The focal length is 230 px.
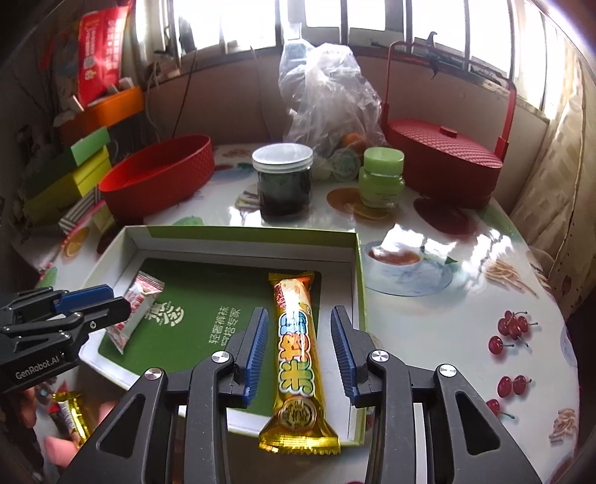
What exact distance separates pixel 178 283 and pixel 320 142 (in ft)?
0.834

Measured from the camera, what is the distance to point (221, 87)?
0.423m

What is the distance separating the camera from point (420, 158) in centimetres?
26.0

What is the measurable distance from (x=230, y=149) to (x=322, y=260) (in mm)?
371

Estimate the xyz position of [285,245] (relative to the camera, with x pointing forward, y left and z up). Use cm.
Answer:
(19.2, 1.0, 0.7)

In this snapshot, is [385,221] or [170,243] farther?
[385,221]

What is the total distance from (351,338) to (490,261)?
225mm

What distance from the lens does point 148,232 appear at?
20.5 cm

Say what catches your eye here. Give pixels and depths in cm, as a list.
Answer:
- packet (138, 309): 15.7 cm
- long gold snack bar (296, 357): 11.2 cm
- red lidded basket (443, 156): 23.5 cm

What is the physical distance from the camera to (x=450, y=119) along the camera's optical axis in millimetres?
359

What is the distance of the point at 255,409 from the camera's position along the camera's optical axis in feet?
0.391

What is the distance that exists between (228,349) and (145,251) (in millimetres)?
208

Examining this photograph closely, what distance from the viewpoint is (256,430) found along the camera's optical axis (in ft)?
0.358

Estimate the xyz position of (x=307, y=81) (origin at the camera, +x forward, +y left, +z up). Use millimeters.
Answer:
(249, -14, 236)

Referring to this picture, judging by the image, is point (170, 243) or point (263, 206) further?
point (263, 206)

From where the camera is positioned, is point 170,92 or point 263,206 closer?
point 263,206

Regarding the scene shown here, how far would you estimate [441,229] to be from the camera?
23.3cm

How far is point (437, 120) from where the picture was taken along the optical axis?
0.372 m
